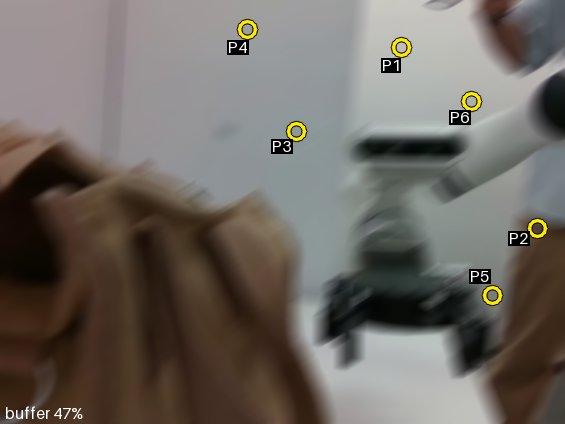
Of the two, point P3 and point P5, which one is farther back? point P5
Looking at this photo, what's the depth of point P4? 0.81 metres
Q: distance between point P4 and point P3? 0.17 metres
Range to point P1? 1.75 metres
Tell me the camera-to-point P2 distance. 1.06 metres
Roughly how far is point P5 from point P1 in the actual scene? 0.92 metres
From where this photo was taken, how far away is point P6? 1.75 metres
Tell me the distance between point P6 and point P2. 0.81 metres
